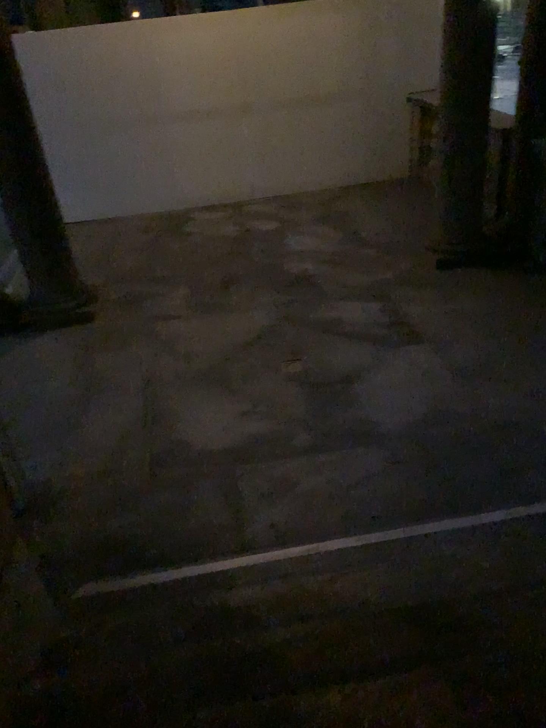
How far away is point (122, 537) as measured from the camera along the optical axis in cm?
295

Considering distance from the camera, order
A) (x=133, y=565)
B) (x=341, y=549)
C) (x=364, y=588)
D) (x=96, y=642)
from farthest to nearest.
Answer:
1. (x=133, y=565)
2. (x=341, y=549)
3. (x=364, y=588)
4. (x=96, y=642)

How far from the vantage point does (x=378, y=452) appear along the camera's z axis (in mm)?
3328

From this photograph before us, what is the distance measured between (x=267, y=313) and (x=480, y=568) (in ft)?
10.0

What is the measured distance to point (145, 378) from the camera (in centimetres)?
423

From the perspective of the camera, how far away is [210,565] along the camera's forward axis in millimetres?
2473

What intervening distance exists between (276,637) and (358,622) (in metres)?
0.28

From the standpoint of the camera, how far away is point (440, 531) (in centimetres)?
255

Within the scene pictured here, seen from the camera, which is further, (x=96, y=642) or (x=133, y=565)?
(x=133, y=565)

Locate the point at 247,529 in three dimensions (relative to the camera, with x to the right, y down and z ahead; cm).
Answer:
(-12, 84, 292)

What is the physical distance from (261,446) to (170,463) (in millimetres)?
526

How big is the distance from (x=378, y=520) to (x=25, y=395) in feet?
8.51

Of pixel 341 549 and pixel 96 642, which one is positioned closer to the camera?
pixel 96 642

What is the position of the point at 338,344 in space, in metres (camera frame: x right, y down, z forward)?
(0.48, -0.09, 4.38)

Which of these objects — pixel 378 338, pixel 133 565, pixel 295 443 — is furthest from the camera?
pixel 378 338

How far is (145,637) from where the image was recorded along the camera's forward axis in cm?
210

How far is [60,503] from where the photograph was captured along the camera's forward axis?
3184 millimetres

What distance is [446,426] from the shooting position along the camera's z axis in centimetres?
346

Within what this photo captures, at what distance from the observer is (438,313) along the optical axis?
4.64m

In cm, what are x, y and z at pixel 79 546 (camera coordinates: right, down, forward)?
(-93, 92, 293)

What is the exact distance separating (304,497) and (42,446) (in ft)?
5.40

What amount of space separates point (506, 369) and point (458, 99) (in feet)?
7.51
